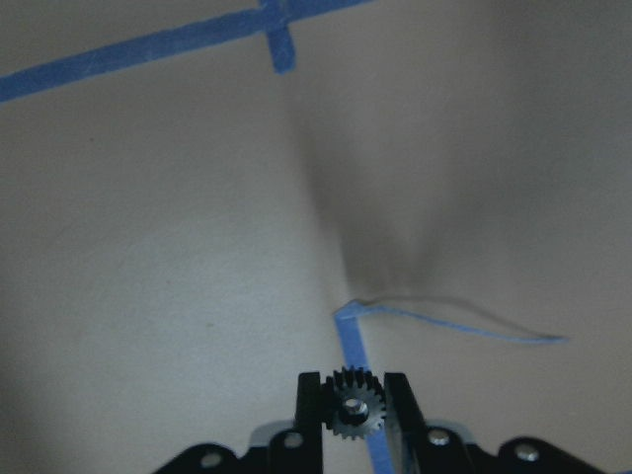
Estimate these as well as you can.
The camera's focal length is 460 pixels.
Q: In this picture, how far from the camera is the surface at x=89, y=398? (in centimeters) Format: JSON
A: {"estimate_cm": 21.6}
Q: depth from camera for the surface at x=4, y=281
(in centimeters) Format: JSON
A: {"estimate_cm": 20.5}
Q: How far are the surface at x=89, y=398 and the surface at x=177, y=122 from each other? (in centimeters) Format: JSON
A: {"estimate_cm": 13.6}
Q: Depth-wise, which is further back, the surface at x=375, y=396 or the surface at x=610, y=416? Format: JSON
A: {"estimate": "surface at x=610, y=416"}
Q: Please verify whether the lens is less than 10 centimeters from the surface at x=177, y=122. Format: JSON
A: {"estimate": false}
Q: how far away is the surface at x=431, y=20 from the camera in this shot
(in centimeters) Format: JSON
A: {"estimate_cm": 17.7}
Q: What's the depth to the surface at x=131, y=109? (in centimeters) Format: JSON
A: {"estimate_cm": 18.7}
